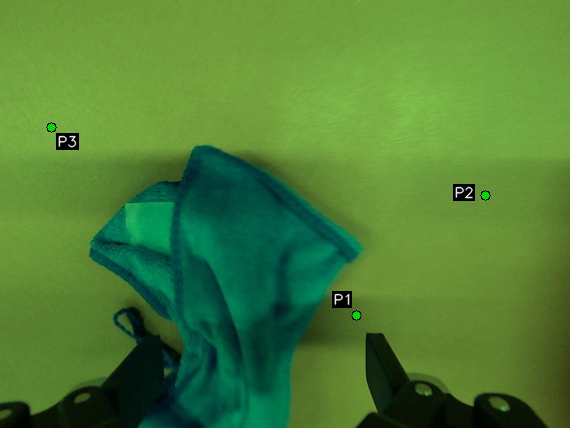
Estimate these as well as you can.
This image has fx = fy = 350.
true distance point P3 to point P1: 189 mm.
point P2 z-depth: 178 mm.
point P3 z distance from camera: 174 mm.
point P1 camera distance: 191 mm.
